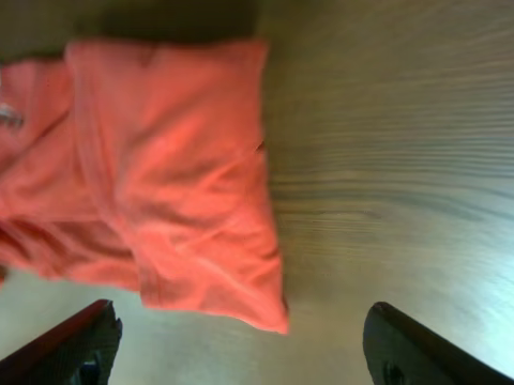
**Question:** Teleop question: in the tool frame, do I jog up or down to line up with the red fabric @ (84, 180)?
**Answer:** down

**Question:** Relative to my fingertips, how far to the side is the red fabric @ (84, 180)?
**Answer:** left 10.9 cm

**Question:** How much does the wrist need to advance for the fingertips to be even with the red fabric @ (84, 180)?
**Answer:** 14.8 cm

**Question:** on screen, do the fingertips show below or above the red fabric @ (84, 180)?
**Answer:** below

